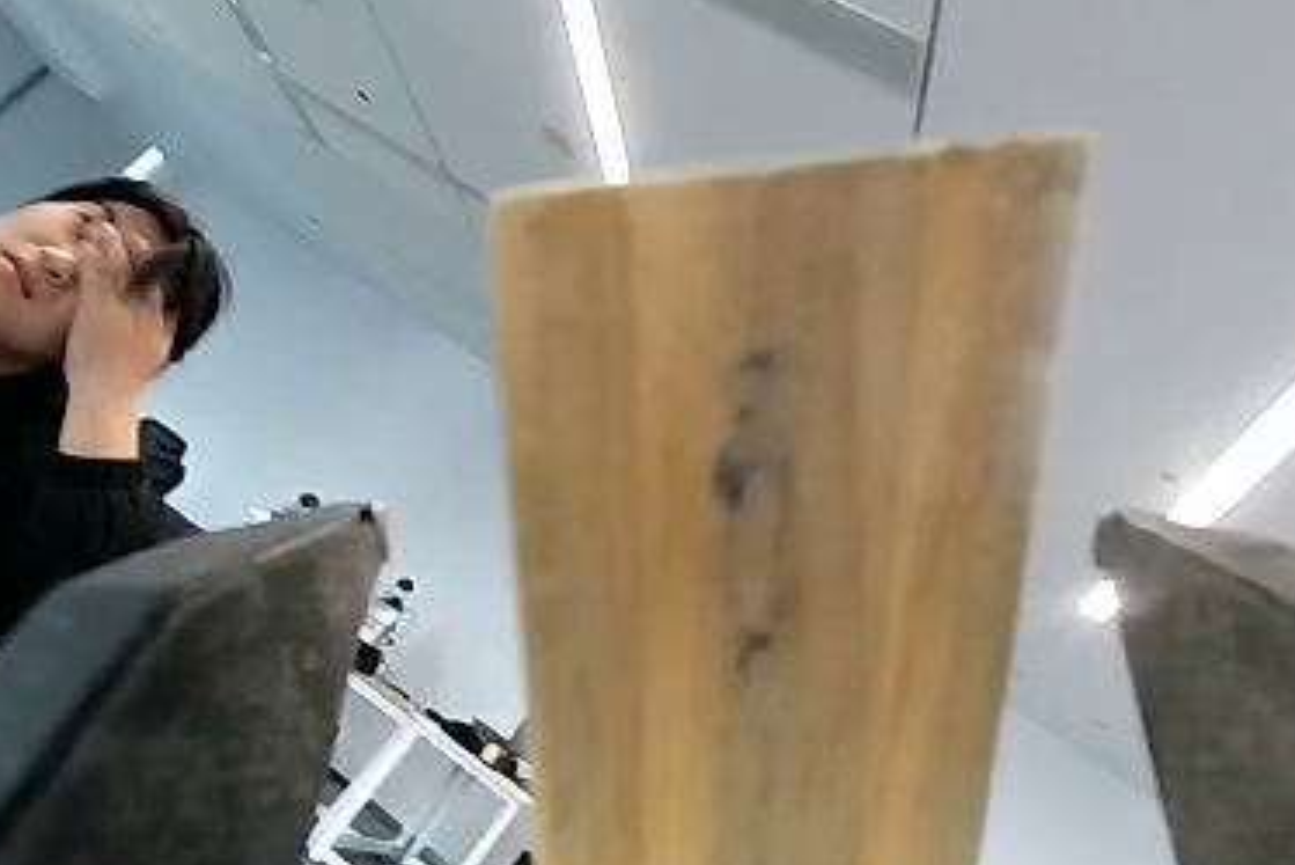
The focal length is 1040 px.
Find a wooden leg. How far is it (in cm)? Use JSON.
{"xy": [772, 373], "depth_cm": 8.2}
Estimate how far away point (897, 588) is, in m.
0.087
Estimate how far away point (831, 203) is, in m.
0.081
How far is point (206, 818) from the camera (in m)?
0.068
